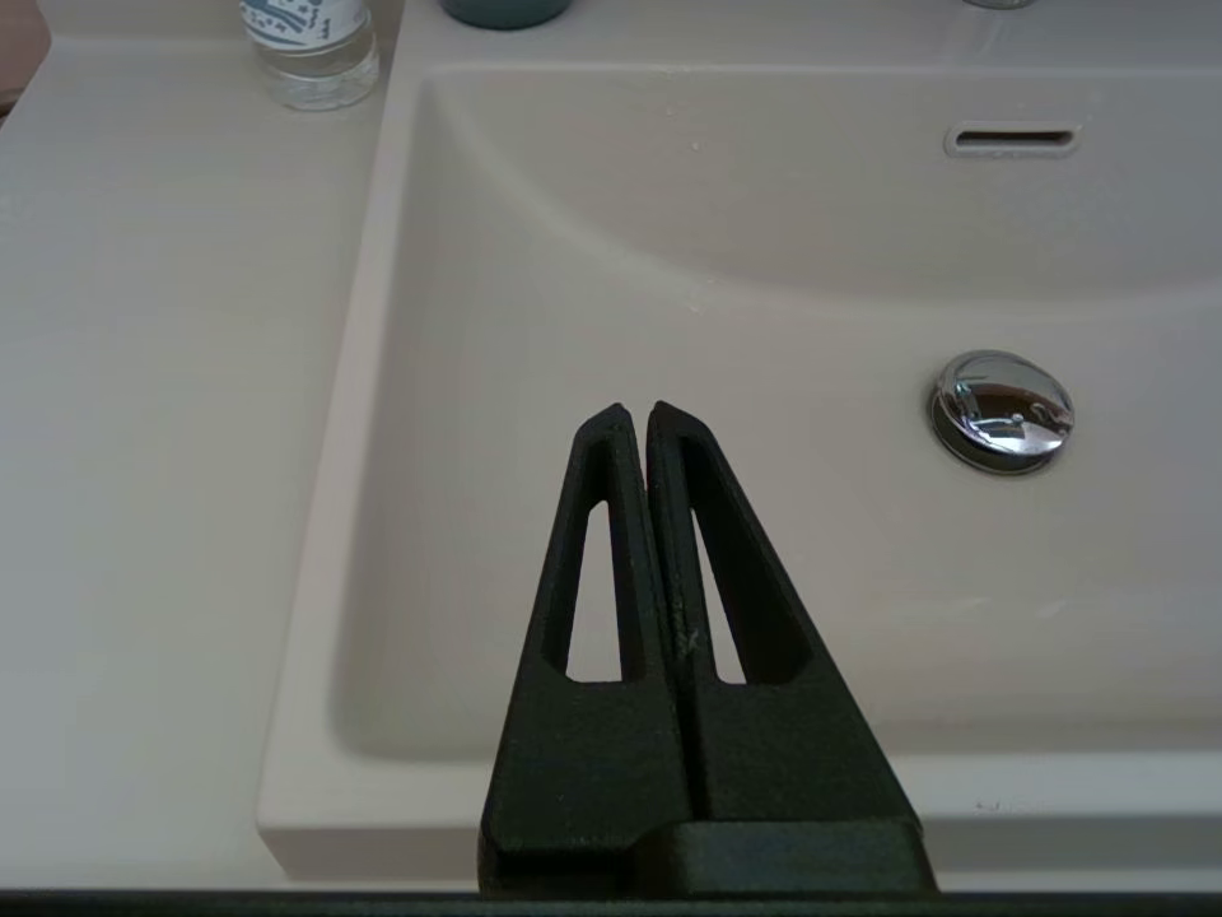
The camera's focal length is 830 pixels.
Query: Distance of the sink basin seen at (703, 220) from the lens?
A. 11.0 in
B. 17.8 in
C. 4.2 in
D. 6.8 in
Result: B.
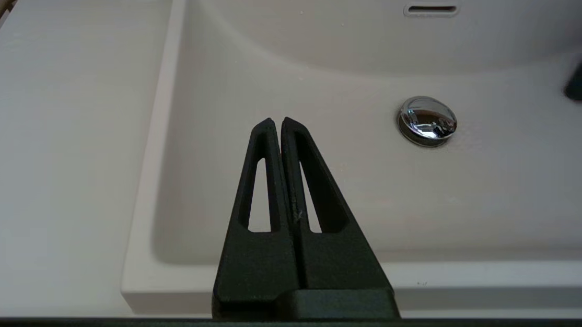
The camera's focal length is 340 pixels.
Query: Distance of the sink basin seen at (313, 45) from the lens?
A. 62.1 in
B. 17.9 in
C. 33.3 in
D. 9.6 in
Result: B.
